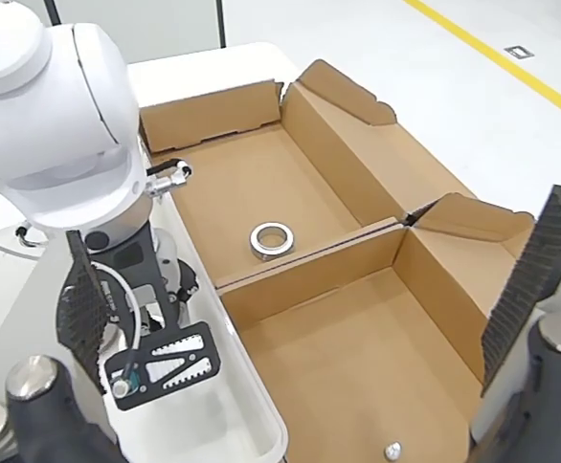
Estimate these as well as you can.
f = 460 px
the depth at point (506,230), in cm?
Around 59.2 centimetres.

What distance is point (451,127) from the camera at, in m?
1.827 metres, roughly.

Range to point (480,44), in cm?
Looks like 230.2 centimetres.

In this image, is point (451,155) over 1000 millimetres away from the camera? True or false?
true

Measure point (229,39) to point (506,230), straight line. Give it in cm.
Looks like 208.5 centimetres.

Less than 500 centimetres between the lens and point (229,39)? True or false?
true

